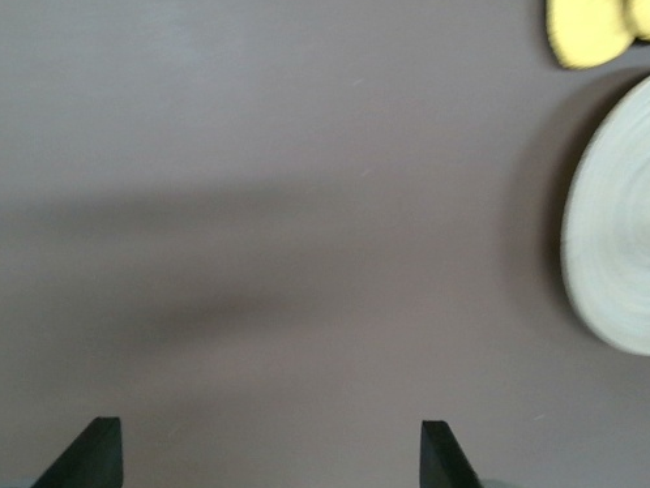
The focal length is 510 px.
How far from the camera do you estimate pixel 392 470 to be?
0.522 meters

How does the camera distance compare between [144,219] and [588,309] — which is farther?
[588,309]

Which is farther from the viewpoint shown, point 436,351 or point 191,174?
point 436,351

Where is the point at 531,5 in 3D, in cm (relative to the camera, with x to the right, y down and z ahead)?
(17.9, -20.7, 44.2)

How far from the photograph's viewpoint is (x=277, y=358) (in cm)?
45.3

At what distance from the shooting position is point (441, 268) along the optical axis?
0.480 m

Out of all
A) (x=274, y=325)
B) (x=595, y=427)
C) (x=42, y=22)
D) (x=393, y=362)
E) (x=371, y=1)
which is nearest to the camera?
(x=42, y=22)

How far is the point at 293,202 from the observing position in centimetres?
42.2

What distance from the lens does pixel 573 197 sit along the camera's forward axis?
47.3 cm

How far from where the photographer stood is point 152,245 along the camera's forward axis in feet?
1.300

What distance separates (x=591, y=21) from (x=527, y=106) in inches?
3.38

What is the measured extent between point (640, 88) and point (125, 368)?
520 mm

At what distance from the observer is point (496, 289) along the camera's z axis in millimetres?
504

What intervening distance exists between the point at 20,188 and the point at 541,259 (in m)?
0.467

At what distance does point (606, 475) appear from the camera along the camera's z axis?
2.020 feet

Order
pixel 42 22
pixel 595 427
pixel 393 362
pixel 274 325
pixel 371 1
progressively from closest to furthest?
1. pixel 42 22
2. pixel 371 1
3. pixel 274 325
4. pixel 393 362
5. pixel 595 427

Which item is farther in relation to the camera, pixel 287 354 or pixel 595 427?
pixel 595 427

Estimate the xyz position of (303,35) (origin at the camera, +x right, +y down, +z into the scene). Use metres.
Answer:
(-0.017, -0.163, 0.392)

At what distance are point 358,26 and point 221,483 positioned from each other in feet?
1.381

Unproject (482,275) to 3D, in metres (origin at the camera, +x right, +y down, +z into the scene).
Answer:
(0.152, 0.031, 0.495)

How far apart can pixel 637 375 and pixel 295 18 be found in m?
0.539

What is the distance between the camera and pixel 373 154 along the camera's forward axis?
17.04 inches

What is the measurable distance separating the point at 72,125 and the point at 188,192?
0.096 m
